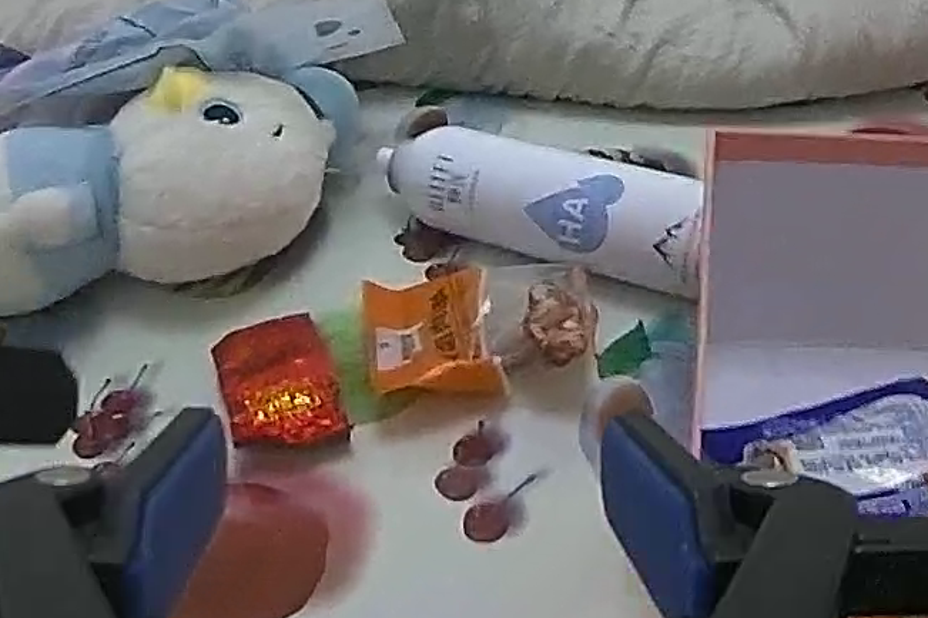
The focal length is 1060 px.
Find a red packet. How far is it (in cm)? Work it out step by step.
Location: (281, 388)
Edge pixels: (223, 399), (335, 371)
Size in pixels = √((335 - 223)² + (399 - 371)²) = 115 px
True size ≈ 5.5 cm
Distance = focal length · true size / size in pixels = 1060 · 5.5 / 115 = 50.7 cm
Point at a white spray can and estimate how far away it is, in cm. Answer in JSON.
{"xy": [613, 220], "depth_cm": 51.7}
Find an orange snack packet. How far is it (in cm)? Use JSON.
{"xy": [424, 335], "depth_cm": 49.5}
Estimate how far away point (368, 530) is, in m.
0.418
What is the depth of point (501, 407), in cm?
47.4
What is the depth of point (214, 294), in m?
0.569
